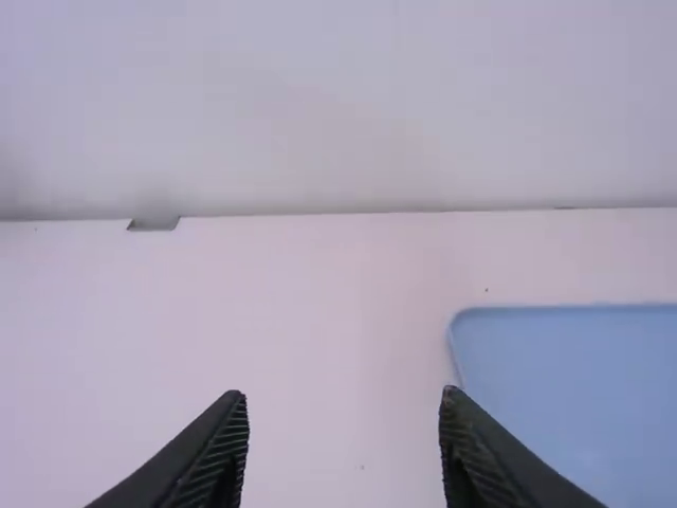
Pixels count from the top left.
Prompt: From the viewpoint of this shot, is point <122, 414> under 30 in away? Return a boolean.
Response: True

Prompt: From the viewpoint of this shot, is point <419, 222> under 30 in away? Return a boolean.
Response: True

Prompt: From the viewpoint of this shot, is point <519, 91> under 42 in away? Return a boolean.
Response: True

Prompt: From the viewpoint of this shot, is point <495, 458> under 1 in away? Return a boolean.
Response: False

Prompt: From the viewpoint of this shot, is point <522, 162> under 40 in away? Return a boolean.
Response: True

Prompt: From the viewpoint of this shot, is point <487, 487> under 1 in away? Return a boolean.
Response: False

